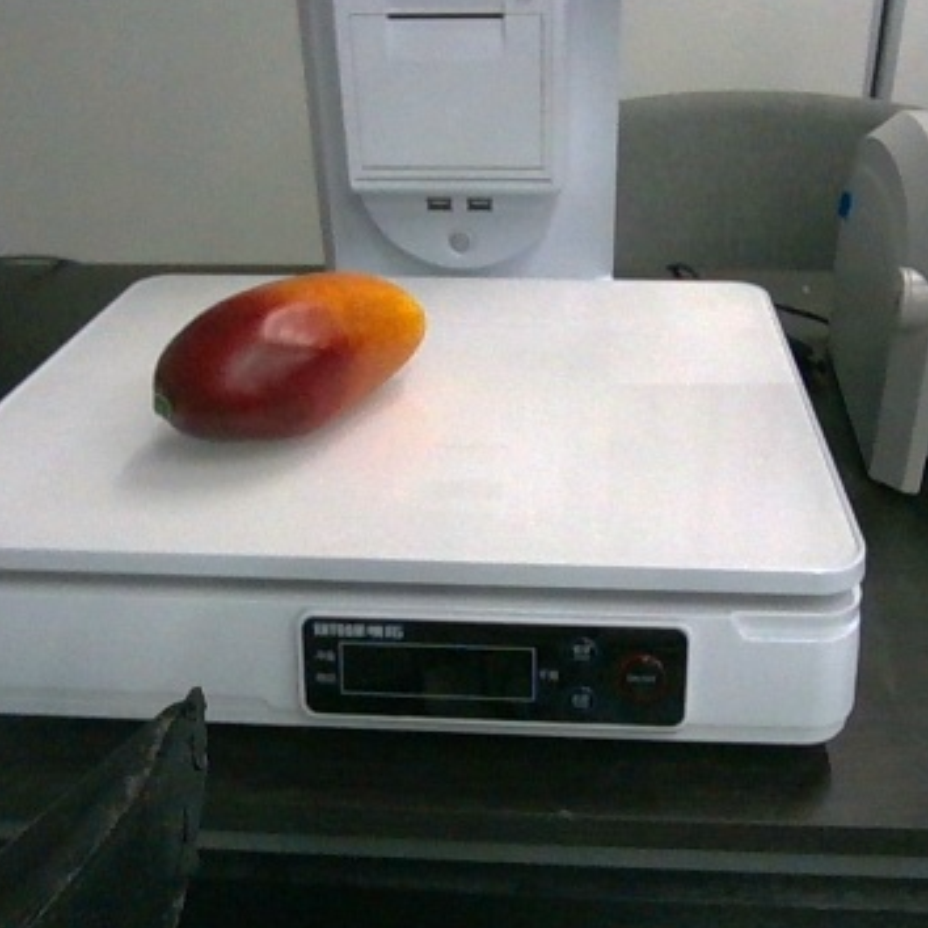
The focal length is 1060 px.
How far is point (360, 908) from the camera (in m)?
0.399
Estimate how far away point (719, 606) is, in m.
0.362
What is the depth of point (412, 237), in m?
0.653
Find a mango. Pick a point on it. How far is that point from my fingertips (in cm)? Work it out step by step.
Where the fingertips would meet: at (621, 732), depth ≈ 10.1 cm
Mango: at (289, 352), depth ≈ 40.0 cm
Ahead = object depth − fingertip depth = 40.0 − 10.1 = 29.9 cm
Right of the fingertips ≈ -9.9 cm
Down from the fingertips ≈ -7.6 cm
Distance = √(ahead² + right² + down²) = √(29.9² + (-9.9)² + (-7.6)²) = 32.4 cm
